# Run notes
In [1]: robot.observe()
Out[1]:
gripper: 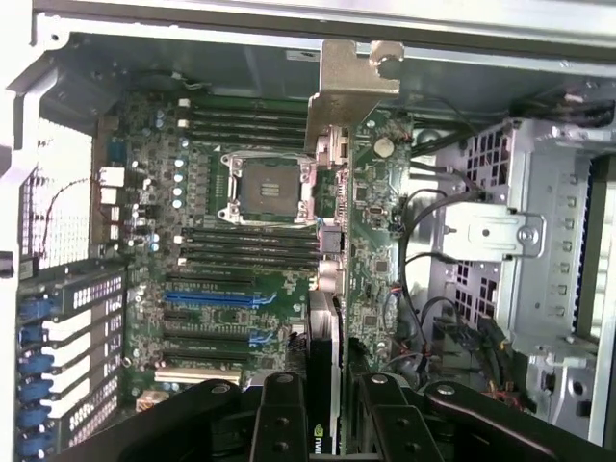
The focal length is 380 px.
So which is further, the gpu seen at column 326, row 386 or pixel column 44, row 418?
Pixel column 44, row 418.
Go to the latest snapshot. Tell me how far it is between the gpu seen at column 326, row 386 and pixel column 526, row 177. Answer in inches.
Around 10.9 inches.
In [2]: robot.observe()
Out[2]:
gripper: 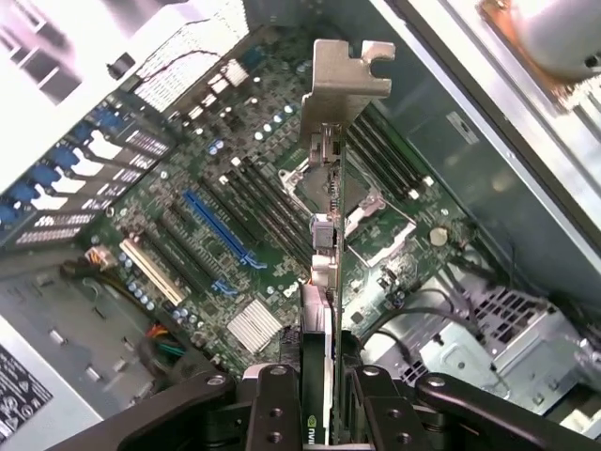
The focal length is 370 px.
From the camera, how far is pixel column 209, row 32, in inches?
Around 11.5 inches.
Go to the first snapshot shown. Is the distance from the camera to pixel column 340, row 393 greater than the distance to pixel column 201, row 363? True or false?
False.
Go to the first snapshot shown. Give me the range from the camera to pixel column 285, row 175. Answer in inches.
Around 15.2 inches.
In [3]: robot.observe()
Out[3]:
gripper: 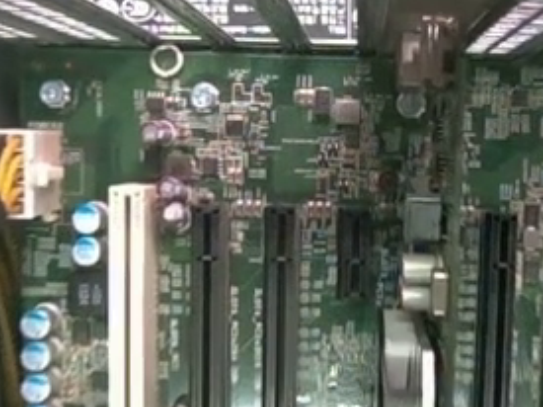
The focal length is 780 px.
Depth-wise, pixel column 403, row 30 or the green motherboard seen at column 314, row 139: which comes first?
Pixel column 403, row 30.
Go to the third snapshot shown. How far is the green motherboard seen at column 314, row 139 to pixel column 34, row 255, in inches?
Around 3.4 inches.
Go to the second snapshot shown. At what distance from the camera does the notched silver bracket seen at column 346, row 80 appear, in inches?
Around 4.2 inches.
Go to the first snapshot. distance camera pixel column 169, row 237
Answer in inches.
Around 15.3 inches.
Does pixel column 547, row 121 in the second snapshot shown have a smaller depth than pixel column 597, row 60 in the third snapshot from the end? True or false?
False.
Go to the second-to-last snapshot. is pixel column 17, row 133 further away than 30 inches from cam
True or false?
False.
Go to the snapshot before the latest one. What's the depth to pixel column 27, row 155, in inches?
Around 9.3 inches.
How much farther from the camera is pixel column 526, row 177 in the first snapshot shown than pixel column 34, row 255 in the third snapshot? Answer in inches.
3.3 inches.
